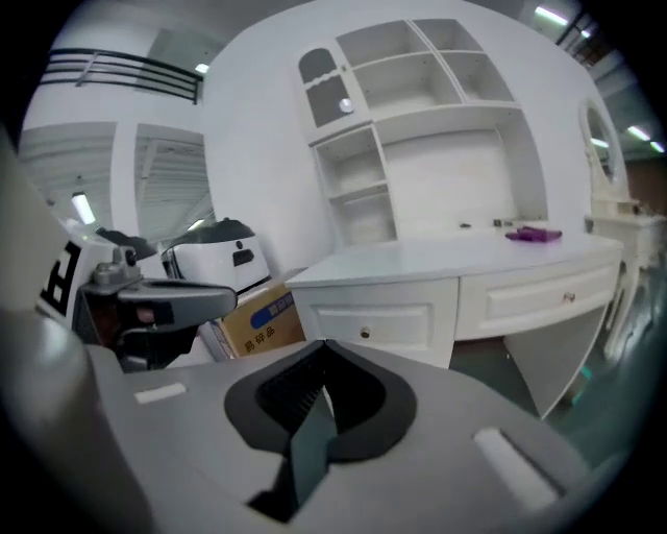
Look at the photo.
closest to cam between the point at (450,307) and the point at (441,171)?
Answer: The point at (450,307).
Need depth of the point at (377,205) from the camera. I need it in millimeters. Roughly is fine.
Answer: Around 794 millimetres.
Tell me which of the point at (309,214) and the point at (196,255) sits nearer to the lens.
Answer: The point at (196,255).
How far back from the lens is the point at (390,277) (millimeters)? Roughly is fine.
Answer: Around 290 millimetres.
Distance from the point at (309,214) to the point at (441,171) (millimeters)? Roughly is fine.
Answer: Around 758 millimetres.
